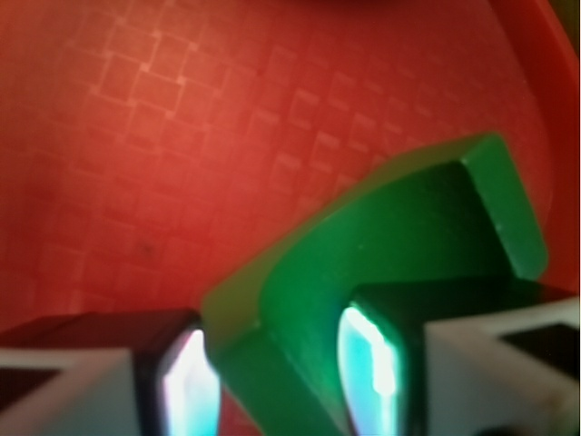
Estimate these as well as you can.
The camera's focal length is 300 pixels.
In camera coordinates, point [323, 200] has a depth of 0.077 m.
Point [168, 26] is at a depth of 0.067 m.
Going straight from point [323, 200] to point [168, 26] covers 0.056 m.
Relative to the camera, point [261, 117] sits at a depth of 0.073 m.
